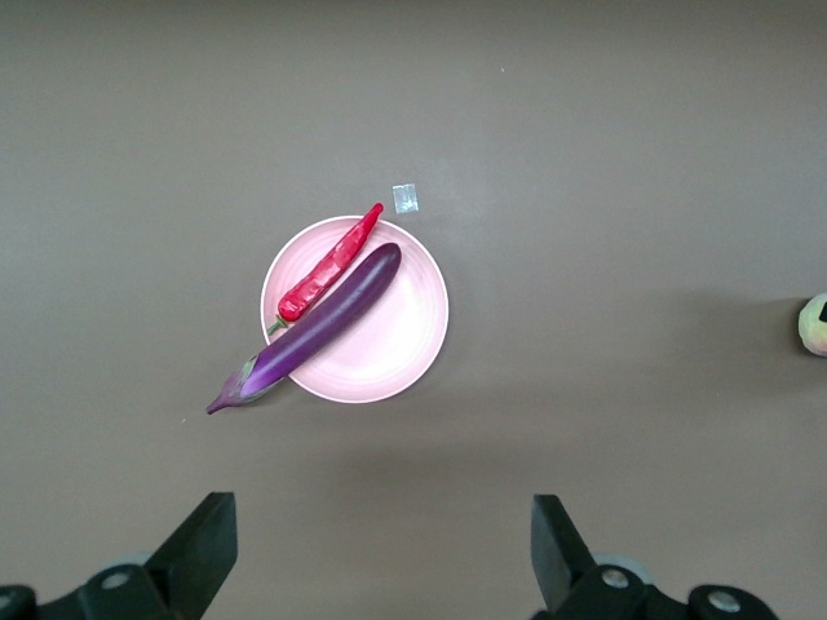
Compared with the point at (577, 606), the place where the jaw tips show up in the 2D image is higher.
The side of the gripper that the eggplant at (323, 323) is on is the left.
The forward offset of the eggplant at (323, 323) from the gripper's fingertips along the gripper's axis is 33.5 cm.
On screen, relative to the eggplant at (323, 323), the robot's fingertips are lower.
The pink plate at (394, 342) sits 38.1 cm from the gripper's fingertips.
